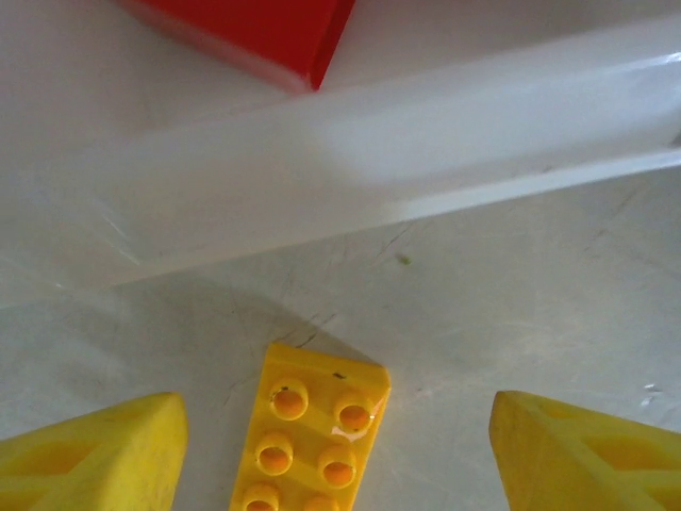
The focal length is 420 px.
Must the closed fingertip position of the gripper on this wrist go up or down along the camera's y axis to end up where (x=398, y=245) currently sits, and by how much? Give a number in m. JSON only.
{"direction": "up", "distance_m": 0.038}

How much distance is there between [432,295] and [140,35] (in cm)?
9.1

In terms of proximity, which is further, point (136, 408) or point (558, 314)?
point (558, 314)

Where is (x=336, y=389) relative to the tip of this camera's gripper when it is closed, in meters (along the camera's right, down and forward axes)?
(0.000, -0.004, 0.007)

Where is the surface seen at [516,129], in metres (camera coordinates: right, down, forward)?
(0.042, -0.030, 0.096)

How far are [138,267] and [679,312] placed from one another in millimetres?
139

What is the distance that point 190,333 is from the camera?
10.8 centimetres

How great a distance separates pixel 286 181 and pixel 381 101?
28mm

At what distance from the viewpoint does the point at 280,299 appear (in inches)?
4.17

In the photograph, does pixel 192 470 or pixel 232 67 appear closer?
pixel 232 67

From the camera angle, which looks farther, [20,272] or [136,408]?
[20,272]

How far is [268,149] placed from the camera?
0.097m

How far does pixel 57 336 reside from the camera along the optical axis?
108 millimetres

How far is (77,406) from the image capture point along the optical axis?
112mm

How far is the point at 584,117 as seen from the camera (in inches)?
3.77

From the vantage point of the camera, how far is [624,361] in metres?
0.111

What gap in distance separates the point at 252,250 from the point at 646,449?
3.38 inches

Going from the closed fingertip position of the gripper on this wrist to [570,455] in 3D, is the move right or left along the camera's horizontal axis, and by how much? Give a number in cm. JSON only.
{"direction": "right", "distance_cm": 3.6}

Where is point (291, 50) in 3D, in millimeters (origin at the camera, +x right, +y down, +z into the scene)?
(-6, -31, 62)

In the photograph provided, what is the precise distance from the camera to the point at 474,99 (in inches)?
3.73

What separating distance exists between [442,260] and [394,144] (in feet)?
0.100

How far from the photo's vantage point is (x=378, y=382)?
103mm

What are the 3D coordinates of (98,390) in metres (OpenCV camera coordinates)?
(-0.063, 0.036, 0.111)

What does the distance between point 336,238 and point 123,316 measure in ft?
0.191

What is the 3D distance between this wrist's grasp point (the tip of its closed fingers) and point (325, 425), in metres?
0.011
